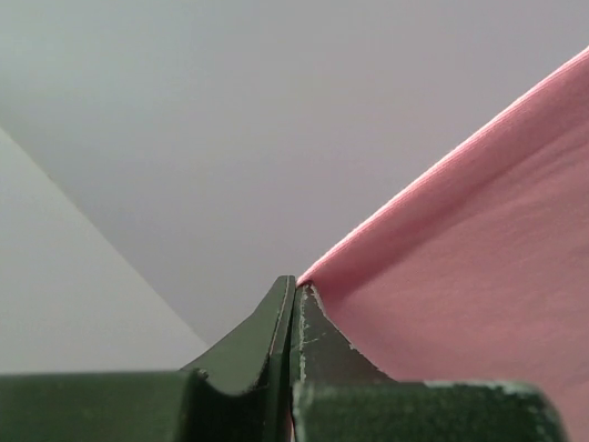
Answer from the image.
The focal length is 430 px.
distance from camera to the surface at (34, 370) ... 46 cm
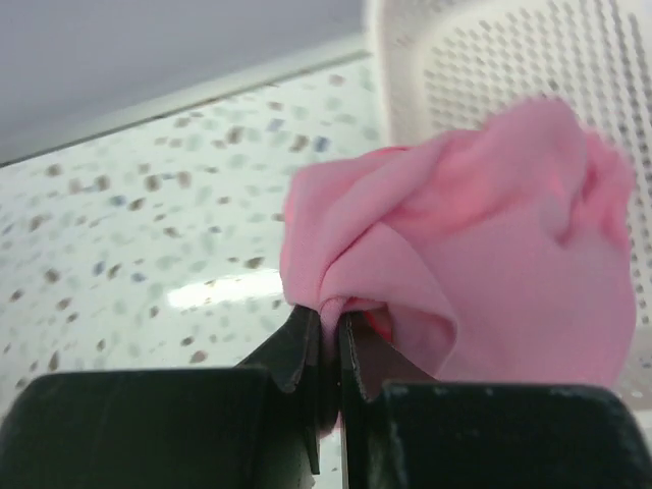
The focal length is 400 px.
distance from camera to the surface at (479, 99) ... 35 cm
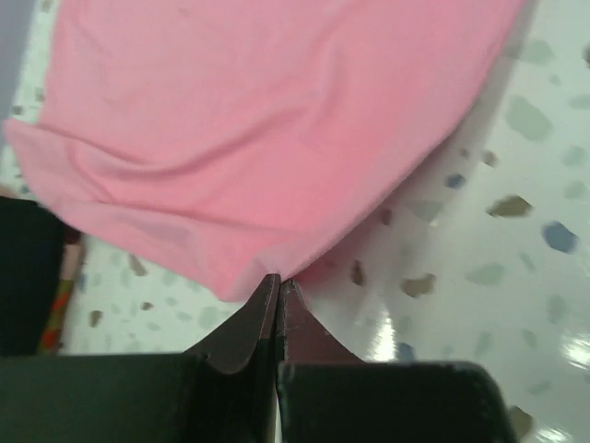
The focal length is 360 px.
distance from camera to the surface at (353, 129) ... 23 cm
